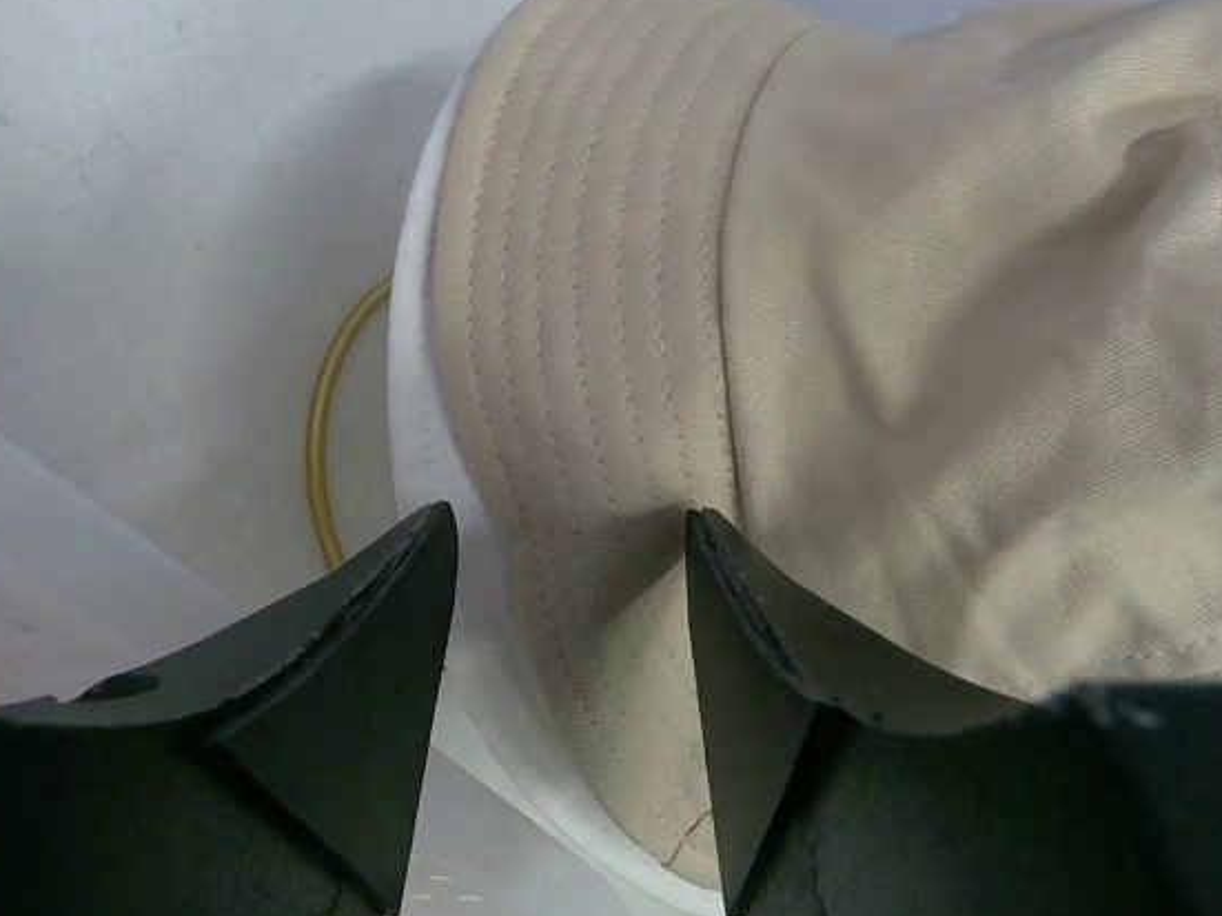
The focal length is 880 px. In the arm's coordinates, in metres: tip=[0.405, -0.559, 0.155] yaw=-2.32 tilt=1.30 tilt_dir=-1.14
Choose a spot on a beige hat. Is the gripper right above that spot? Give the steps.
Beige hat: pixel (945, 304)
Going straight down, the gripper lands at: (573, 520)
Gap right in the picture ≈ 0.022 m
Gap up in the picture ≈ 0.034 m
Picture right, in the arm's axes = (cos(yaw), sin(yaw)) = (cos(-2.32), sin(-2.32)) = (-0.681, -0.732)
Picture up, in the arm's axes = (-sin(yaw), cos(yaw)) = (0.732, -0.681)
Move = gap right × picture right + gap up × picture up = 0.022 × (-0.681, -0.732) + 0.034 × (0.732, -0.681) = (0.010, -0.039) m
New position = tip + move = (0.405, -0.559) + (0.010, -0.039) = (0.415, -0.598) m
Distance to move = √(0.010² + (-0.039)²) = 0.040 m
Lined up (within 0.02 m)? 0.040 ≥ 0.02, so no
